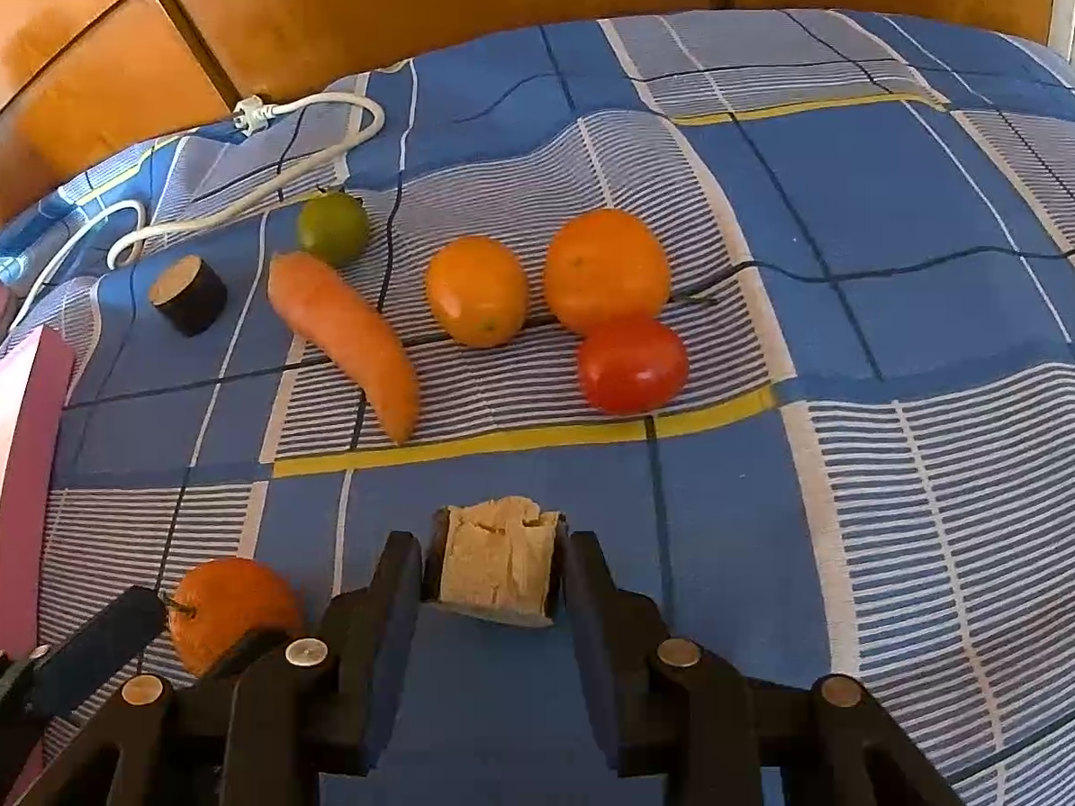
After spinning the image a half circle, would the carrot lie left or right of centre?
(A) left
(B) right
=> B
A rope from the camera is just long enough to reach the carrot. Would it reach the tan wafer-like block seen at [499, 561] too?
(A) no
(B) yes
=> B
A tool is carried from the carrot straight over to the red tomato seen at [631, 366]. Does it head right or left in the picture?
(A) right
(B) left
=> A
